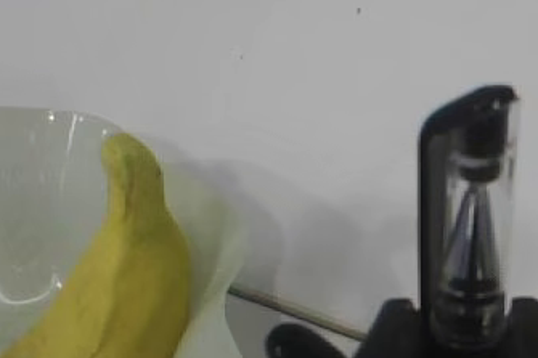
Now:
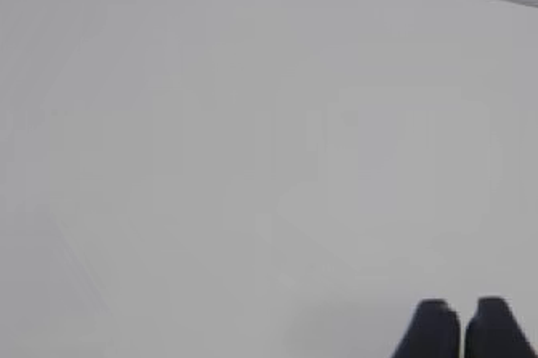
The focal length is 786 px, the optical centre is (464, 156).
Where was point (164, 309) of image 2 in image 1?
[167, 60]
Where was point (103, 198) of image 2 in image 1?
out of view
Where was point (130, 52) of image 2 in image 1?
out of view
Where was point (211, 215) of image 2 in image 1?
out of view
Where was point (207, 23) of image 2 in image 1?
out of view
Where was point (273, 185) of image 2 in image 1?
out of view
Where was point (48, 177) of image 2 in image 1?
out of view
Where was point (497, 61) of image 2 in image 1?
out of view
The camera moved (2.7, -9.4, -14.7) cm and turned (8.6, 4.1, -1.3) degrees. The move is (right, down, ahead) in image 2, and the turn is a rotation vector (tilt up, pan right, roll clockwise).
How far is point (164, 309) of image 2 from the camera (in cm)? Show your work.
Same point in image 1: (167, 60)
Lens distortion: small
Without the rotation = (167, 60) rotated by (-8.6, -4.1, 1.3) degrees = (104, 170)
Parallax in y = 170 − 309 = -139 px
Pixels from centre = 170 − 156 = 14 px
Depth = (focal length × move down − pixels from centre × move ahead) ÷ parallax = (786 × (-9.4) − 14 × (-14.7)) ÷ (-139) = (-7388.4 − (-205.8)) ÷ (-139) = -7182.6 ÷ (-139) = 51.7 cm
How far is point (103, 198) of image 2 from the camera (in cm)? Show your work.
Same point in image 1: out of view, so can't triangulate
Depth by eye ≈ 60.1 cm
